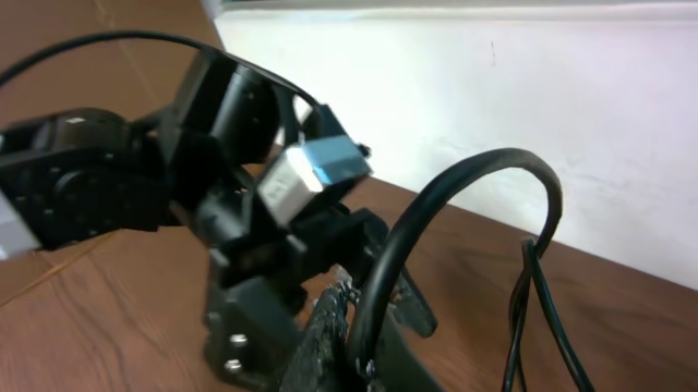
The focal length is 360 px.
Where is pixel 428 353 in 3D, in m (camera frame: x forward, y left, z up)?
(0.495, -0.118, -0.225)

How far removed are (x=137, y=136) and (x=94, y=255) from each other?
78.0 cm

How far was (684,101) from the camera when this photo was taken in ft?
1.230

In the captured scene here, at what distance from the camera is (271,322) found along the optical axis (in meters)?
0.161

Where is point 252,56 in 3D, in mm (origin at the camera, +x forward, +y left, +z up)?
(868, 229, 338)

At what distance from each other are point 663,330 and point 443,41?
488 mm

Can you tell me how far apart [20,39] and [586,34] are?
920mm

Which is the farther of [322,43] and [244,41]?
[244,41]

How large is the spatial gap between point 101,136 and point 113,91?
0.725 meters

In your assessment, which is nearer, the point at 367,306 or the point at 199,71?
the point at 367,306

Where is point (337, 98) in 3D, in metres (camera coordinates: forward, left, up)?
(0.747, 0.017, 0.205)

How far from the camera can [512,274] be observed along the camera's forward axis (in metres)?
0.564

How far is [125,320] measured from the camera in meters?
0.653

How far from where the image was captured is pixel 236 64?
0.738 feet

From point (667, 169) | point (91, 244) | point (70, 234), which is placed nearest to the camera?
point (70, 234)

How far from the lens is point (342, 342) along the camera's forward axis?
6.7 cm

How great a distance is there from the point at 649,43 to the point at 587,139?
0.129m

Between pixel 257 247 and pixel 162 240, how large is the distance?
726 millimetres

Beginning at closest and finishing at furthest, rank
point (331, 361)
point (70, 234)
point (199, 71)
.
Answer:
point (331, 361)
point (70, 234)
point (199, 71)

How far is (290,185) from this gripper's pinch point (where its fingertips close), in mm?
85

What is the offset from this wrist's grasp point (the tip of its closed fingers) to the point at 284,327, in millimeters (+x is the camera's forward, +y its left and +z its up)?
(67, 28, -27)

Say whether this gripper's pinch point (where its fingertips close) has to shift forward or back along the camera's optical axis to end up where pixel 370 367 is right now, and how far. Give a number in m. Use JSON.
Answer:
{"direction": "back", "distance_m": 0.036}

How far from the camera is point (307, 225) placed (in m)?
0.215

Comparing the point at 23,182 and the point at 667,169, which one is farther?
the point at 667,169

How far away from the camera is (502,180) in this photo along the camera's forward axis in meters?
0.593

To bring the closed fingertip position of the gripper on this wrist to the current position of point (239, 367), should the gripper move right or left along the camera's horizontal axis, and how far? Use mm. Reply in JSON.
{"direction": "left", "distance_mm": 52}

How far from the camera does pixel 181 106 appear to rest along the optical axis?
226mm
